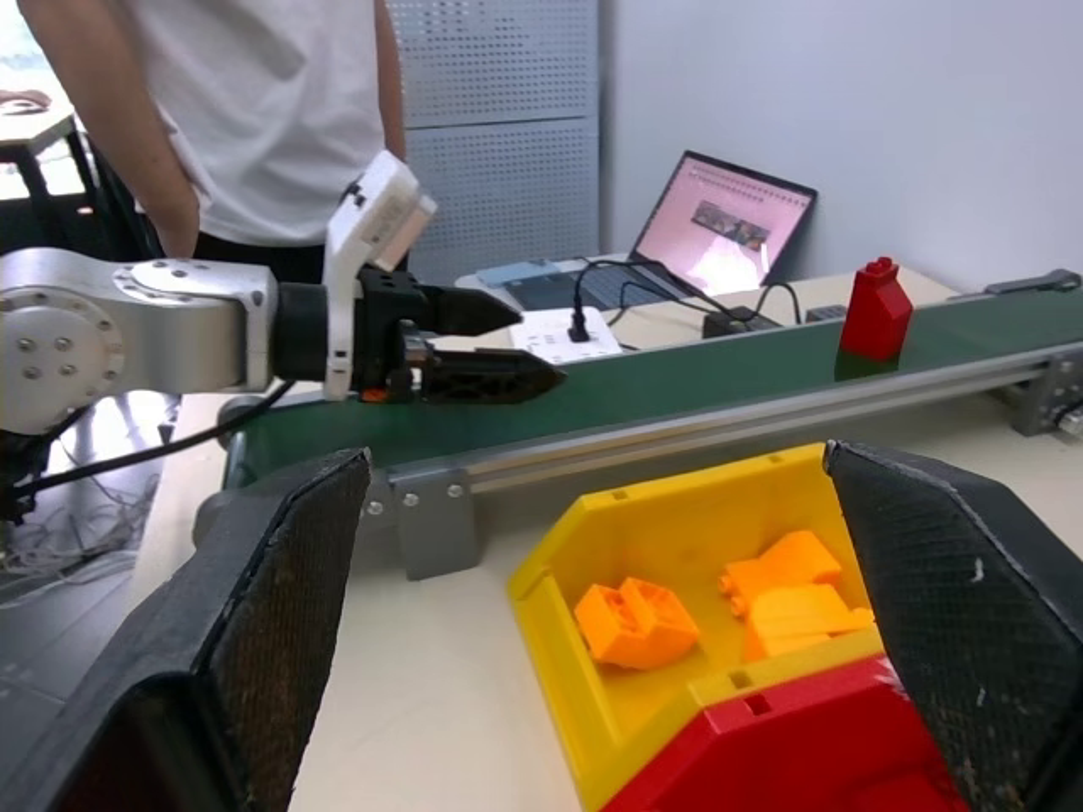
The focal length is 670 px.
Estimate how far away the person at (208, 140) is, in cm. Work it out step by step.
Physical size ≈ 40.3 cm
Endpoints: (92, 140), (403, 140)
Apparent size = 403 − 92 = 311 px
Distance = focal length × physical size ÷ apparent size = 670 × 40.3 ÷ 311 = 86.8 cm
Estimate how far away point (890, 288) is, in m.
0.444
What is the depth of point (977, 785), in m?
0.069
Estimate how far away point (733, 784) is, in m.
0.236
